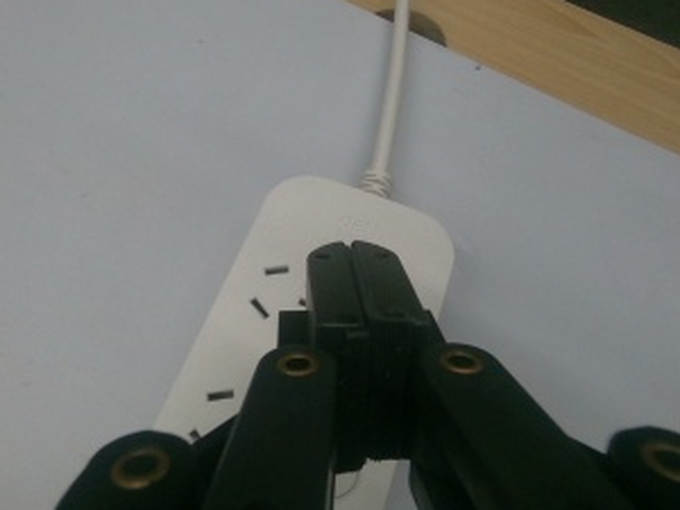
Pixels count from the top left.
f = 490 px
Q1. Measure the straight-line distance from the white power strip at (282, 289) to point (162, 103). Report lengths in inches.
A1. About 4.7 inches.

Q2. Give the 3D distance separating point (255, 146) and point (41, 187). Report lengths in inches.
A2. About 3.6 inches.

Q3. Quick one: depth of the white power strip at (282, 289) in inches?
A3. About 6.1 inches.

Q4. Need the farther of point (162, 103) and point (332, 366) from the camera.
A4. Point (162, 103).

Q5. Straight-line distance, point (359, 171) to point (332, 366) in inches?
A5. About 6.0 inches.

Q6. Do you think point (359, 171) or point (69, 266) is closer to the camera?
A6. Point (69, 266).

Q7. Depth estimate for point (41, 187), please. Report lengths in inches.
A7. About 7.6 inches.

